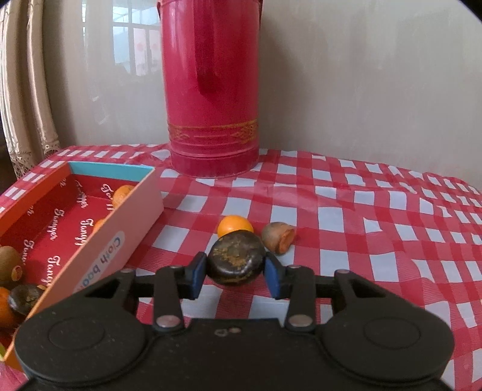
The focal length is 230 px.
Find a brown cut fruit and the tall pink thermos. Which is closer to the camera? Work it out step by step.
Brown cut fruit: at (278, 239), depth ~ 19.4 cm
Tall pink thermos: at (211, 87), depth ~ 24.9 cm
Compare the depths: 19.4 < 24.9
Answer: brown cut fruit
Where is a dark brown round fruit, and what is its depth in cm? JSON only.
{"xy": [236, 258], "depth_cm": 12.4}
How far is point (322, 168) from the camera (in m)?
0.35
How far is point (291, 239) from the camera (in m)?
0.21
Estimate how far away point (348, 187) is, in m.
0.30
